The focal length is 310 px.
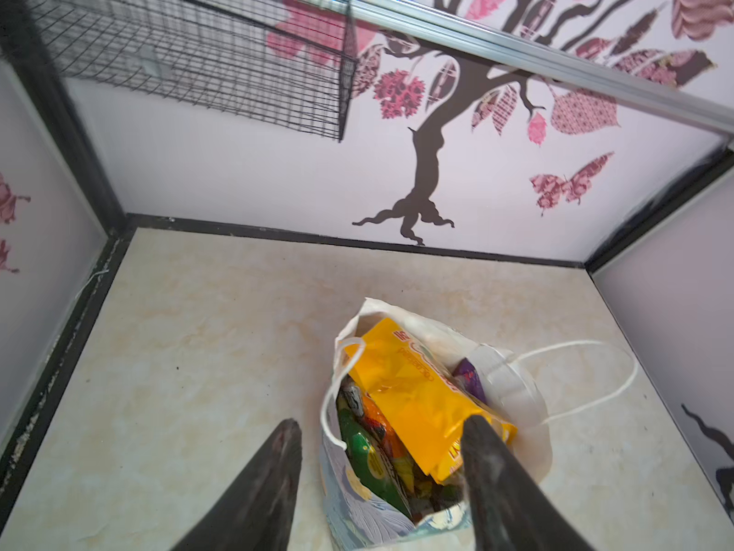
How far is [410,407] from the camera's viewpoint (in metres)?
0.24

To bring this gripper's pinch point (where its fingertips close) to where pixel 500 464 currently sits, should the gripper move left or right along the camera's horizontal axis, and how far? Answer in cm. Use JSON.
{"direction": "right", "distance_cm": 2.8}

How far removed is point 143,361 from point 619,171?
0.99 metres

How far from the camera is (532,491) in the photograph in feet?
0.21

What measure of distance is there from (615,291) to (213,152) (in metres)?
1.03

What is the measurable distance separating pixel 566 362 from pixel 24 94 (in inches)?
39.44

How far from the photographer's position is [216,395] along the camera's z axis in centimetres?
47.8

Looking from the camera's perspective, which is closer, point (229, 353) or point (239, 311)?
point (229, 353)

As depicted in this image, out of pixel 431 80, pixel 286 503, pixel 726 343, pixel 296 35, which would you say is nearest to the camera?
pixel 286 503

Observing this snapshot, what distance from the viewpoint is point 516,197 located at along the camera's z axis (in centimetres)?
70.2

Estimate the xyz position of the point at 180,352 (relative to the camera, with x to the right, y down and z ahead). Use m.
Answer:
(-0.288, 0.111, 0.497)

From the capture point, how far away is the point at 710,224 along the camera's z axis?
0.64 meters

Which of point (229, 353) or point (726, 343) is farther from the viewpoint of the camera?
point (726, 343)

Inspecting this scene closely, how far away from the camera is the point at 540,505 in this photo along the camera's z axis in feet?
0.20

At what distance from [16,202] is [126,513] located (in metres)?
0.39

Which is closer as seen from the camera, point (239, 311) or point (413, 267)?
point (239, 311)

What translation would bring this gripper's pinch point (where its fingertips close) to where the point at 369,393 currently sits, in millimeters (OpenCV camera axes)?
(0, 45, 167)

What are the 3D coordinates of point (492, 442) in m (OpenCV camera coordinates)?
(0.033, 0.040, 0.080)

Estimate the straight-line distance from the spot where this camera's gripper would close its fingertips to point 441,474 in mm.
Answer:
169

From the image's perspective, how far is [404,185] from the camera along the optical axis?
64.5 cm

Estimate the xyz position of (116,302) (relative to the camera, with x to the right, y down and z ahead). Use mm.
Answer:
(-401, 39, 515)

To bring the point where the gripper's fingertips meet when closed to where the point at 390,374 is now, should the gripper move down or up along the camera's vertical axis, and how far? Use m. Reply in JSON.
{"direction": "down", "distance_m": 0.032}

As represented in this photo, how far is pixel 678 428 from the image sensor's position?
642 mm

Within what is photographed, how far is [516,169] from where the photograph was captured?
64.0 centimetres

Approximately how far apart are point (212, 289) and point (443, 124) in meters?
0.50

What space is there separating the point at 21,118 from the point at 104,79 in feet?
0.35

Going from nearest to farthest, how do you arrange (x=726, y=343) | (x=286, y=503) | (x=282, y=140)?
(x=286, y=503) → (x=282, y=140) → (x=726, y=343)
